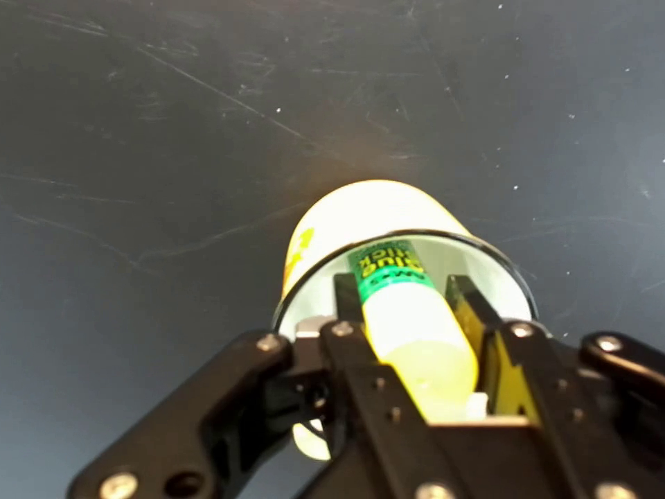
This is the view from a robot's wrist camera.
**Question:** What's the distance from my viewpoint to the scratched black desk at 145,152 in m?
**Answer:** 0.233 m

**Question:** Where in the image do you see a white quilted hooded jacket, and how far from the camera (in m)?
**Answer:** no white quilted hooded jacket in this image

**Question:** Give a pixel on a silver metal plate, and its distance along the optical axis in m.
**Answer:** can't see any silver metal plate

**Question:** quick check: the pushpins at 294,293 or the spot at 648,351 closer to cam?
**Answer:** not in the image

